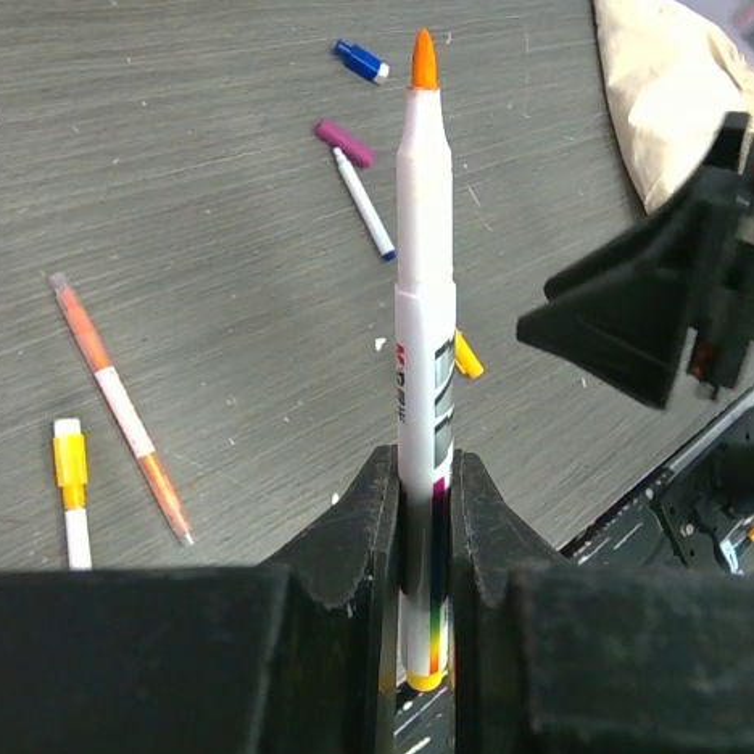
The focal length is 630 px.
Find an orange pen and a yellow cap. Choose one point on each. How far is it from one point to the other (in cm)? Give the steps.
Orange pen: pixel (86, 337), depth ≈ 31.7 cm
Yellow cap: pixel (68, 442), depth ≈ 29.8 cm
Difference in the image plane ≈ 5.1 cm
Depth difference = 31.7 - 29.8 = 1.9 cm
Distance = √(difference in the image plane² + depth difference²) = √(5.1² + 1.9²) = 5.4 cm
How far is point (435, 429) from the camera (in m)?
0.110
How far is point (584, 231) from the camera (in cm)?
54.8
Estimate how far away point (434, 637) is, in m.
0.129
